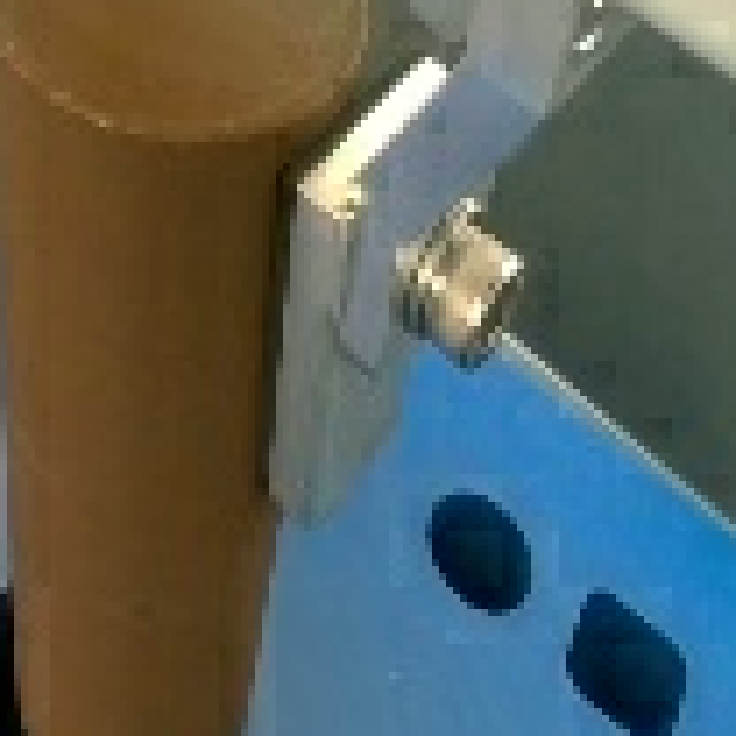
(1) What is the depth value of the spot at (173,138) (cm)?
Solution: Estimated at 10.4 cm.
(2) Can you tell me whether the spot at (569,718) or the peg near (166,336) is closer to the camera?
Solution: The peg near (166,336) is in front.
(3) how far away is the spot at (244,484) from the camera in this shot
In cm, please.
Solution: Its depth is about 13.4 cm.
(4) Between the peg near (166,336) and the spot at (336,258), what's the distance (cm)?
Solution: About 1.9 cm, straight-line.
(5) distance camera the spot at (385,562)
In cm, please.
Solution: 22.1 cm from the camera.
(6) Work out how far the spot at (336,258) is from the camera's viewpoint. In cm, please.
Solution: About 11.1 cm.
